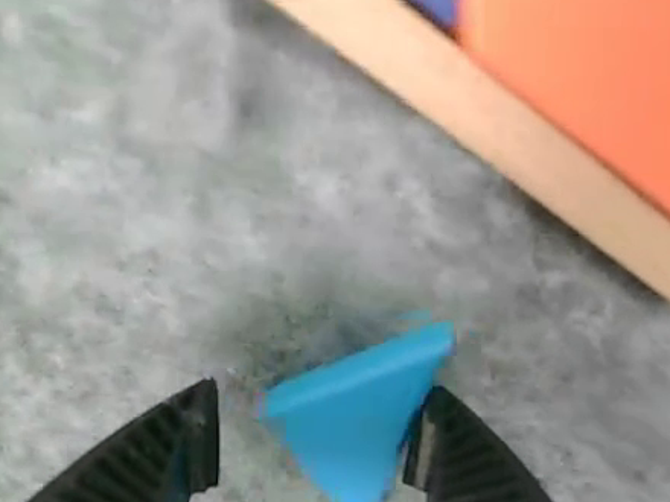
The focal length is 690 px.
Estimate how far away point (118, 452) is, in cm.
10.3
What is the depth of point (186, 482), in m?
0.11
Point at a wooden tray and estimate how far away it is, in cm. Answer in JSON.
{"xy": [491, 119], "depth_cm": 9.9}
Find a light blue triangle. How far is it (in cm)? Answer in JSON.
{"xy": [363, 409], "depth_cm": 11.6}
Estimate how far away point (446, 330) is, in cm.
11.7
